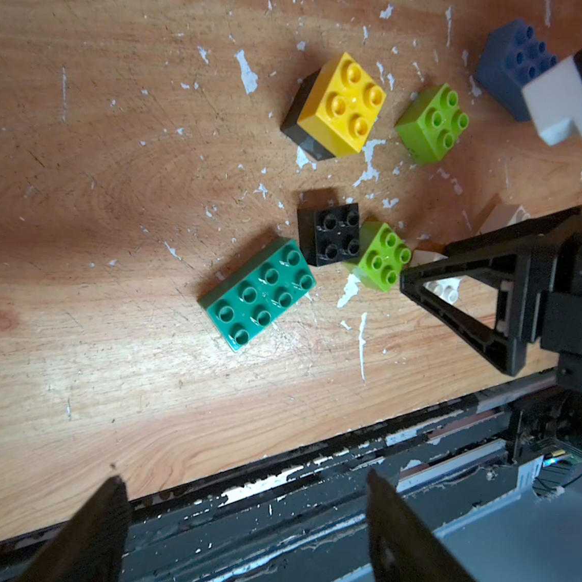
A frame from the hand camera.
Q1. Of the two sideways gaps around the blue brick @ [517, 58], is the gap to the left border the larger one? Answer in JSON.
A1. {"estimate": "yes"}

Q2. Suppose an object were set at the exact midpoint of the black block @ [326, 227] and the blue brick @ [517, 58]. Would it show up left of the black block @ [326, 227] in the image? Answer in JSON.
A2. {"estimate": "no"}

